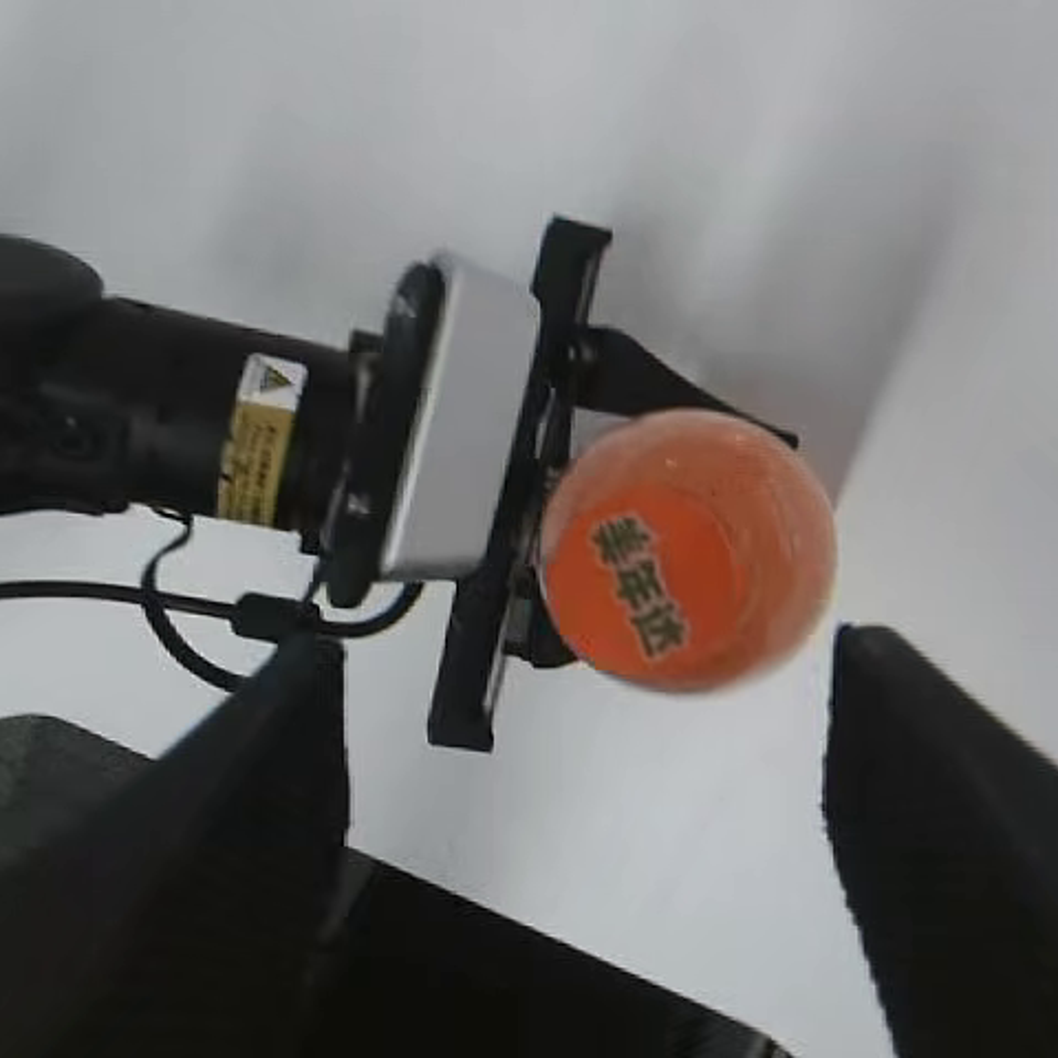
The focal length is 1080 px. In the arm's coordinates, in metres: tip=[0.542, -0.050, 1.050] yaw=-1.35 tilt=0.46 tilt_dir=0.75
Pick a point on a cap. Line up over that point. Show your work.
Cap: at (664, 565)
Going straight down, the gripper lands at: (649, 651)
Offset right in the image: about 0.002 m
Offset up in the image: about 0.013 m
Image right, in the arm's axes = (cos(yaw), sin(yaw)) = (cos(-1.35), sin(-1.35)) = (0.219, -0.976)
Image up, in the arm's axes = (-sin(yaw), cos(yaw)) = (0.976, 0.219)
Move = offset right * image right + offset up * image up = 0.002 * (0.219, -0.976) + 0.013 * (0.976, 0.219) = (0.013, 0.001) m
Target = tip + move = (0.542, -0.050) + (0.013, 0.001) = (0.555, -0.049) m
Distance to move = sqrt(0.013^2 + 0.001^2) = 0.013 m
Lined up before moving (within 0.02 m)? 0.013 < 0.02, so yes
